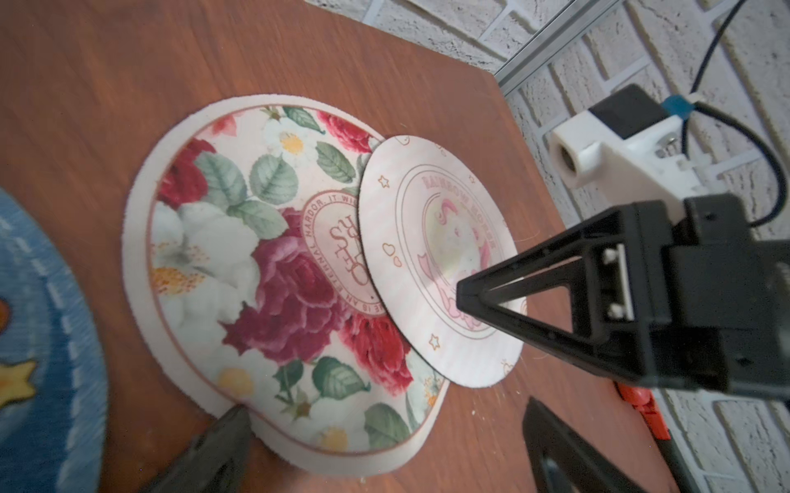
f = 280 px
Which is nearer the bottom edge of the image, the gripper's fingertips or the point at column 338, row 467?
The point at column 338, row 467 is nearer the bottom of the image than the gripper's fingertips.
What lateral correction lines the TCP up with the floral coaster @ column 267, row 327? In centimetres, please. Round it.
About 5cm to the left.
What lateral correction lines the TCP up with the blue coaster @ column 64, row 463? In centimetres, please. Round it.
About 9cm to the left.
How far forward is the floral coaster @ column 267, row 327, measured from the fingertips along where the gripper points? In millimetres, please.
Around 25mm forward.
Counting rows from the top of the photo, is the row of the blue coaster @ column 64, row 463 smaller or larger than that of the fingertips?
The row number is larger for the blue coaster @ column 64, row 463.
